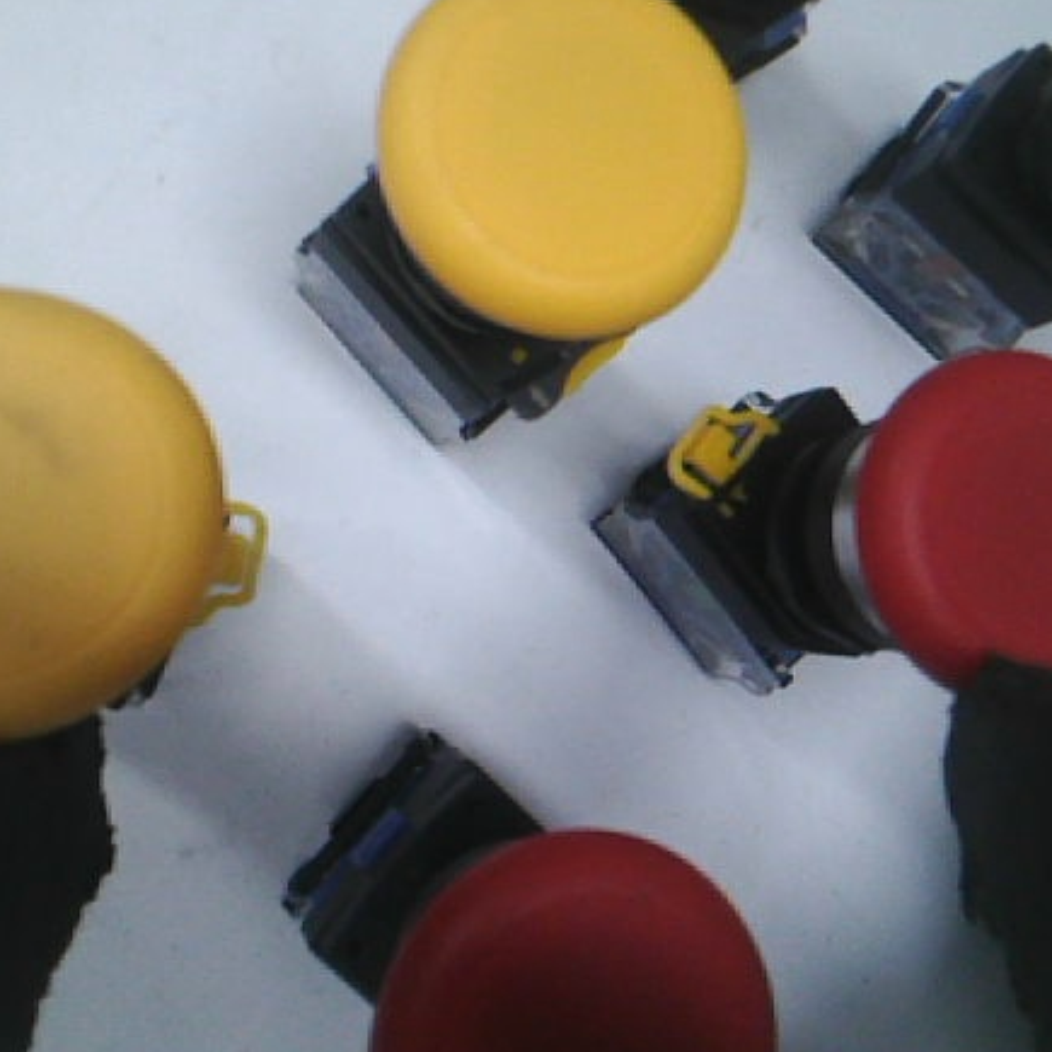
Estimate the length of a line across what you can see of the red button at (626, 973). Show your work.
True span ≈ 3.5 cm
Edges: (390, 973), (765, 973)
Span in pixels = 765 - 390 = 375 px
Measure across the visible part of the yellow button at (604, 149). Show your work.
True span ≈ 3.7 cm
Edges: (380, 149), (743, 149)
Span in pixels = 743 - 380 = 363 px
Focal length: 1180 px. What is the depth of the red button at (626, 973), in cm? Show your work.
Depth = focal length * true span / span in pixels = 1180 * 3.5 / 375 = 11.0 cm
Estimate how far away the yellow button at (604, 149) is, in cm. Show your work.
Depth = focal length * true span / span in pixels = 1180 * 3.7 / 363 = 12.0 cm
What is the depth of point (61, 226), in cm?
17.5
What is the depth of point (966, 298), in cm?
19.3
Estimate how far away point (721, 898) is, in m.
0.115
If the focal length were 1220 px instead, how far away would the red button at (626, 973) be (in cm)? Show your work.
Depth = focal length * true span / span in pixels = 1220 * 3.5 / 375 = 11.4 cm
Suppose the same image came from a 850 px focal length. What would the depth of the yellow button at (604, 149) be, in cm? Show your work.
Depth = focal length * true span / span in pixels = 850 * 3.7 / 363 = 8.7 cm
